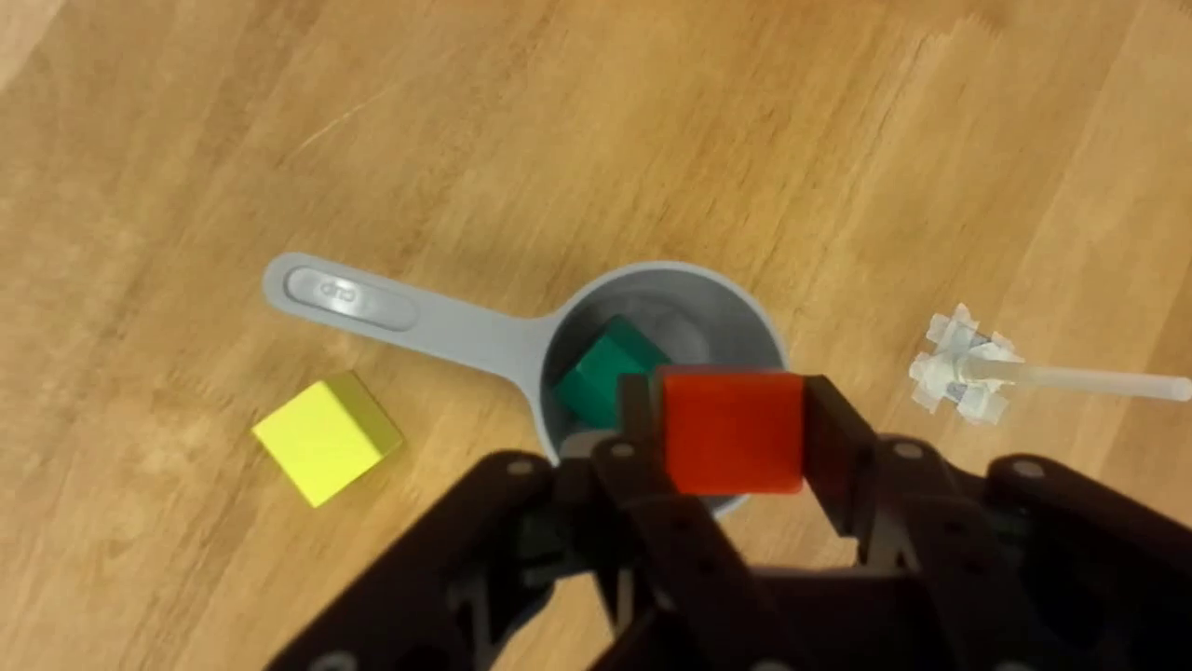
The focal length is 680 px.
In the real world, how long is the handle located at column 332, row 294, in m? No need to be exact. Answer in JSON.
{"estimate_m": 0.09}
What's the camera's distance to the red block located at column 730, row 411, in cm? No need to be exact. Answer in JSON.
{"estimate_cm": 16}
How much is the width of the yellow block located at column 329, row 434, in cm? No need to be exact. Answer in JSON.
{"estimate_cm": 4}
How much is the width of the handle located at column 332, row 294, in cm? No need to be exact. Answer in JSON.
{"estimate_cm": 2}
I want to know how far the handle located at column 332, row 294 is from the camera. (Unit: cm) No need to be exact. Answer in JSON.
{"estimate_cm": 21}
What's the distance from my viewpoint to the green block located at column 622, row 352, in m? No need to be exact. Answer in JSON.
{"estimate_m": 0.24}
